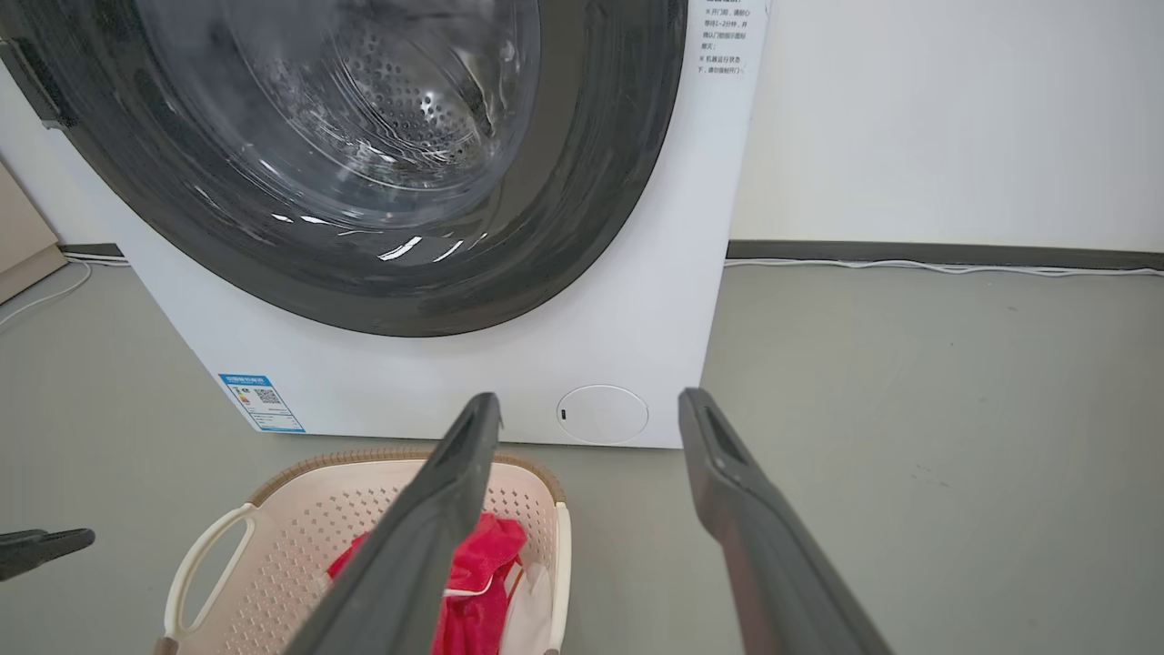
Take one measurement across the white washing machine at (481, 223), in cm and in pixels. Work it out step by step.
True size ≈ 60.5 cm
Edges: (107, 223), (728, 223)
Apparent size = 728 − 107 = 621 px
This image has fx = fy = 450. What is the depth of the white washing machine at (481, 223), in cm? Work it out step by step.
Distance = focal length × true size / apparent size = 450 × 60.5 / 621 = 43.8 cm
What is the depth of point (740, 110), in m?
0.34
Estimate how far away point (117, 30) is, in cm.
31.6
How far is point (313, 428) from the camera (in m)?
0.63
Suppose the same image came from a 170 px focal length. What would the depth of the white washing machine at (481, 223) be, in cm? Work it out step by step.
Distance = focal length × true size / apparent size = 170 × 60.5 / 621 = 16.6 cm
